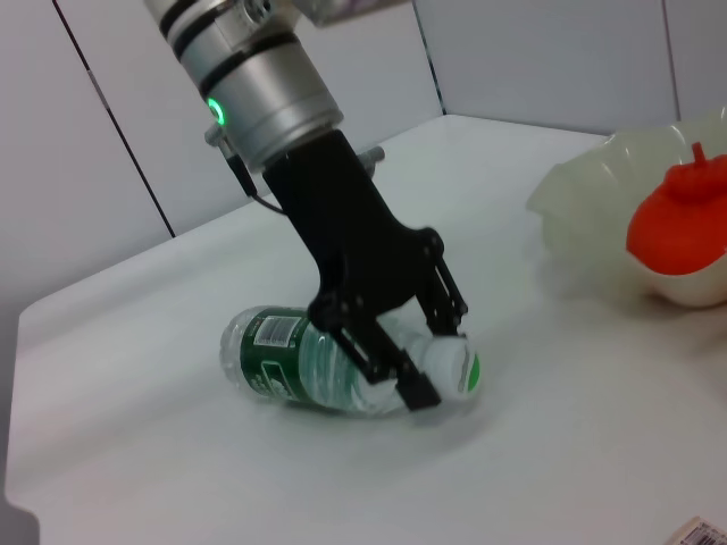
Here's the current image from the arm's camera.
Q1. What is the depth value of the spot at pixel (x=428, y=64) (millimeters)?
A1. The spot at pixel (x=428, y=64) sits about 920 mm away.

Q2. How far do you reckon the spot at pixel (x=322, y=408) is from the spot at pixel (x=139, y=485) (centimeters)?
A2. That's roughly 12.0 cm.

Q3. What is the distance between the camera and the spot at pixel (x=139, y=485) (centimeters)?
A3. It's 42.5 cm away.

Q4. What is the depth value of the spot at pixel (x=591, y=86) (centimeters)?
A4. Depth: 67.3 cm.

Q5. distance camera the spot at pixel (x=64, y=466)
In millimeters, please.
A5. The camera is 473 mm from the spot at pixel (x=64, y=466).

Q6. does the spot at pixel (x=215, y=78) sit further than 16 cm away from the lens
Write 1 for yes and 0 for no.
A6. 1

